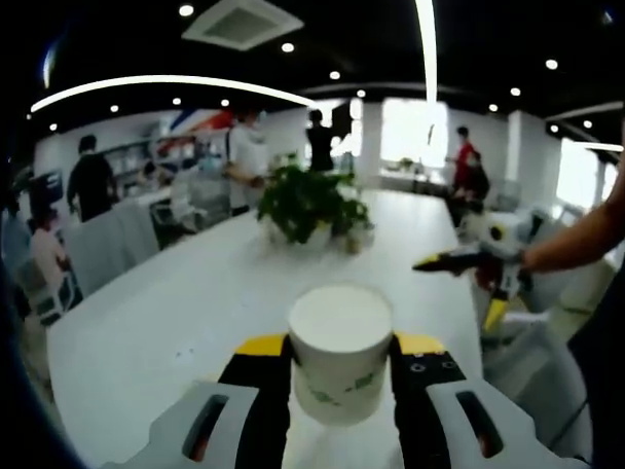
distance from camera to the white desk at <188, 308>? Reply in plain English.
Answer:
Around 51.2 cm.
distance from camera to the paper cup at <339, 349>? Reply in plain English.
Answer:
Around 8.0 cm.
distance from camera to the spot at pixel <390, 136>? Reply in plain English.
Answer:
Around 459.9 cm.
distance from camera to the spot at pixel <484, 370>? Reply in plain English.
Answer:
Around 27.5 cm.
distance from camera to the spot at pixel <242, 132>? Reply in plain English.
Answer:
Around 130.8 cm.
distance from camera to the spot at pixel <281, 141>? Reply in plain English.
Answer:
Around 559.7 cm.
